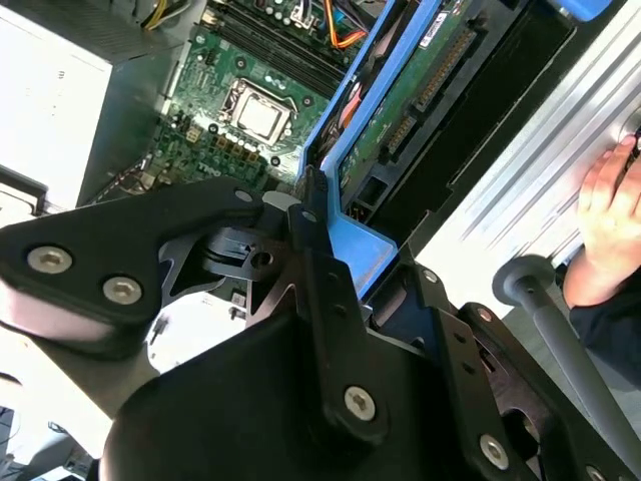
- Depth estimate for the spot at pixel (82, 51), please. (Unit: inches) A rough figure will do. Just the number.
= 10
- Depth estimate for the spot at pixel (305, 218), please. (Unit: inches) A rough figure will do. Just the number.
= 4
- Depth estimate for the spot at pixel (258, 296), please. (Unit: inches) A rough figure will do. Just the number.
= 4
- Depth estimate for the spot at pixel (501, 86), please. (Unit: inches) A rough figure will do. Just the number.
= 5
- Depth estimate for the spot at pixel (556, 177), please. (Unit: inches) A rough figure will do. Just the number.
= 18
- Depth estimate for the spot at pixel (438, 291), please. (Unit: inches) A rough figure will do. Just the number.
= 5
